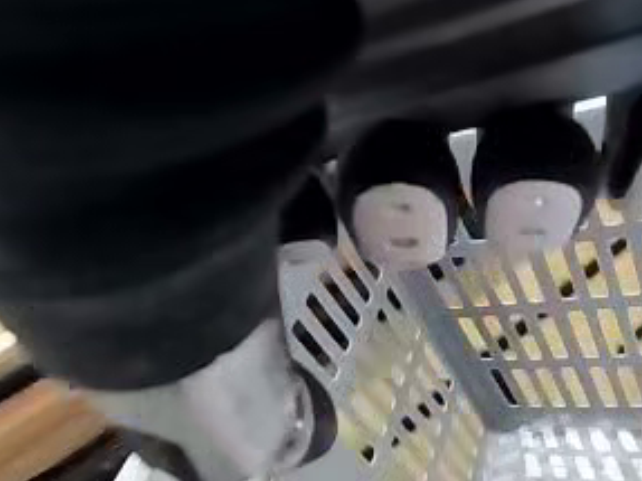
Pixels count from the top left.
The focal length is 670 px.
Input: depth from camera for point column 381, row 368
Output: ~12.6 in
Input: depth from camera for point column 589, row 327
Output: ~12.6 in
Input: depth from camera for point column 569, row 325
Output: ~12.8 in
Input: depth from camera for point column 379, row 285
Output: ~12.8 in
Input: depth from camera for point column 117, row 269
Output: ~2.6 in
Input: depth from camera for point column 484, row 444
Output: ~15.1 in
